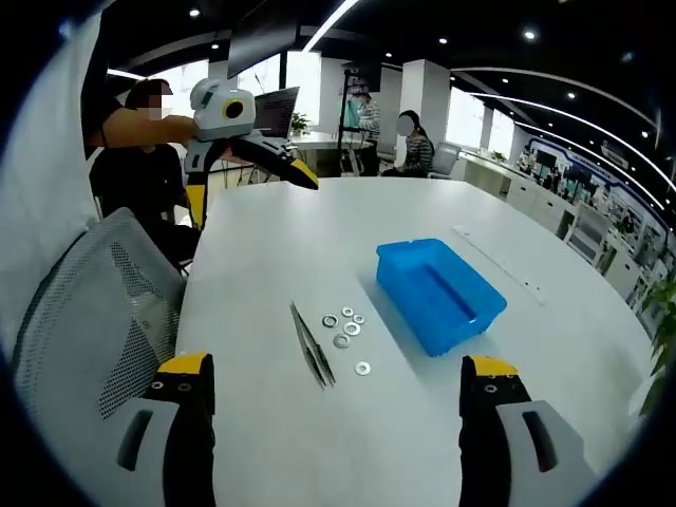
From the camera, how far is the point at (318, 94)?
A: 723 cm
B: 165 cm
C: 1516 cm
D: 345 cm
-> D
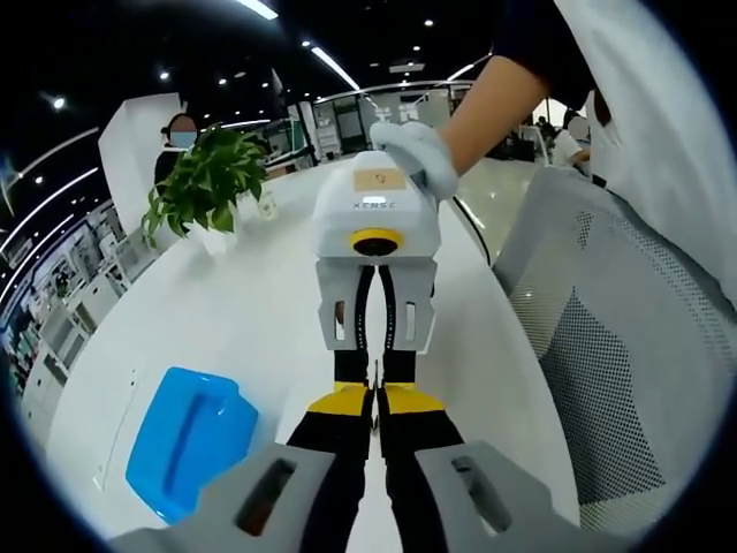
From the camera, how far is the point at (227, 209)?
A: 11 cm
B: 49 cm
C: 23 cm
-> B
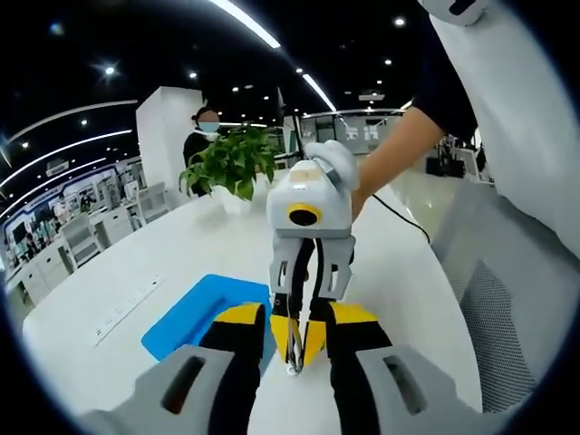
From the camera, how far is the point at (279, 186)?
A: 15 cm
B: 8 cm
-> A
